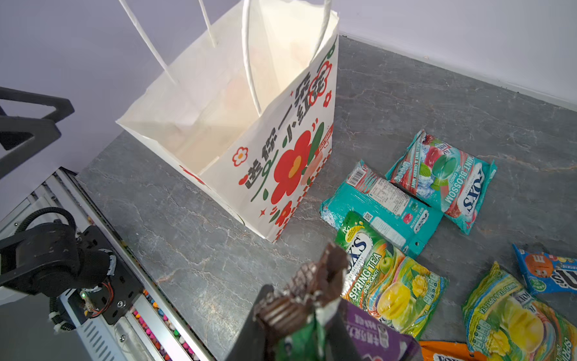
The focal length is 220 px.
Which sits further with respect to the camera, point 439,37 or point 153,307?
point 439,37

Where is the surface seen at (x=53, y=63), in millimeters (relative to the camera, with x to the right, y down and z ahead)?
(-503, -236, 467)

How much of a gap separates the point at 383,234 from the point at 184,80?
0.347 meters

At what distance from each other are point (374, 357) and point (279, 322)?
5.4 centimetres

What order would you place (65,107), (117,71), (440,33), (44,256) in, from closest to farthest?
(65,107)
(44,256)
(440,33)
(117,71)

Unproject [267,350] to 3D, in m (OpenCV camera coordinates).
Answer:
(-0.006, 0.048, 0.068)

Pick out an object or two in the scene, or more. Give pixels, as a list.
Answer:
- dark brown packet (317, 278)

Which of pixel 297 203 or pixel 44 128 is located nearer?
pixel 44 128

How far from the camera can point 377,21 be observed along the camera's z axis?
54.0 centimetres

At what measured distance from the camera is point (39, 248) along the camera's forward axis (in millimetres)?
320

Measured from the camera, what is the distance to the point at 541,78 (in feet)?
1.396

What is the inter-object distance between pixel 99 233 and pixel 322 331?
57.4 cm

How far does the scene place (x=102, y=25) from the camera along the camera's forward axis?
0.497 metres

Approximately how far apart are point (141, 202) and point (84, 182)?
187 mm

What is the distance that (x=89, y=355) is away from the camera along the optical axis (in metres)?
0.384

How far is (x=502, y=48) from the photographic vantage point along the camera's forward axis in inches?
16.82

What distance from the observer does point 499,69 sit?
0.455m

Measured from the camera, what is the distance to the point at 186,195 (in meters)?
0.478
